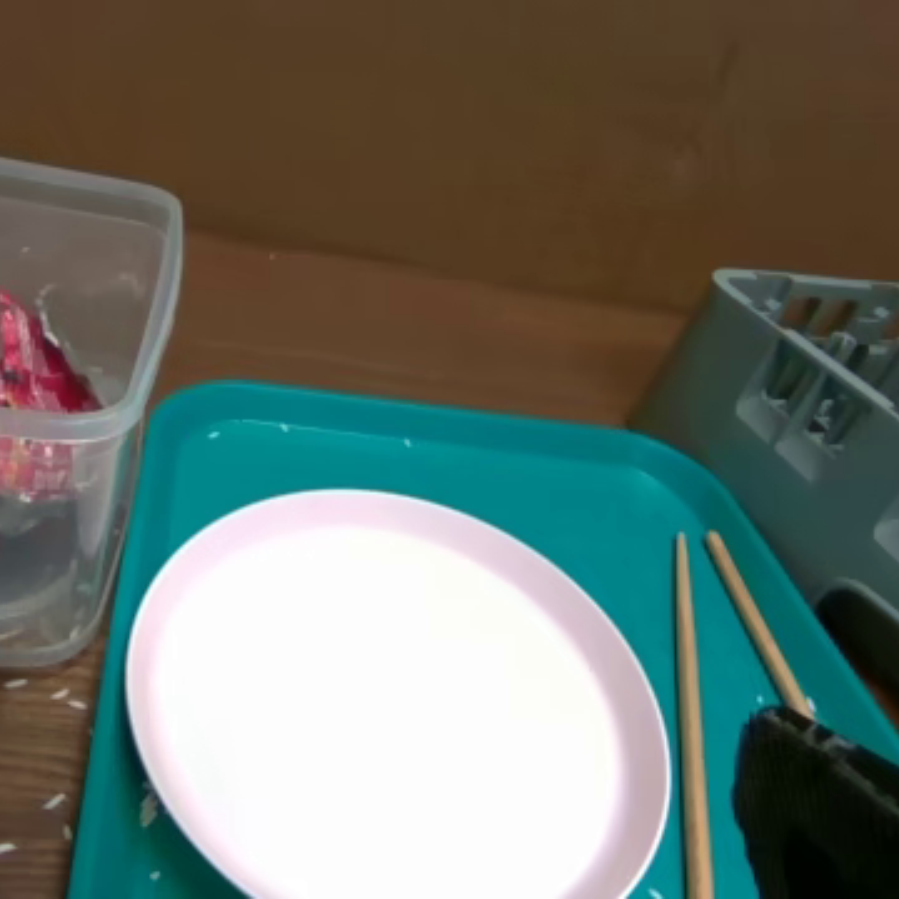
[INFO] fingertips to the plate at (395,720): 197 mm
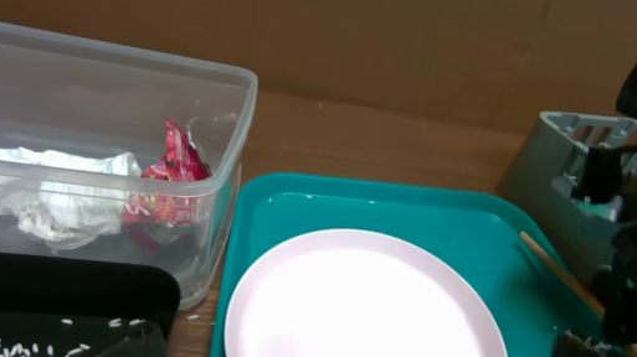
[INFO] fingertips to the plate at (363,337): 192 mm
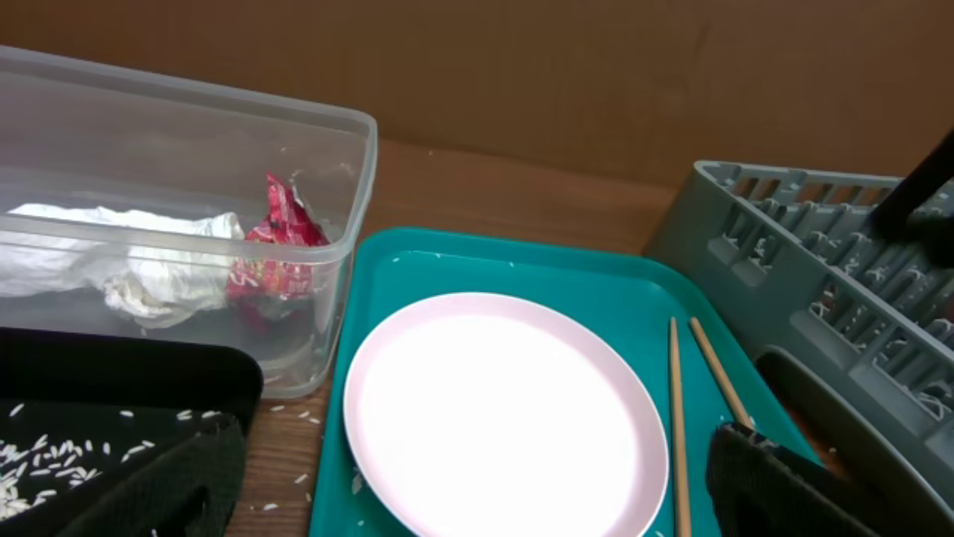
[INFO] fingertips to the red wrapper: 165 mm
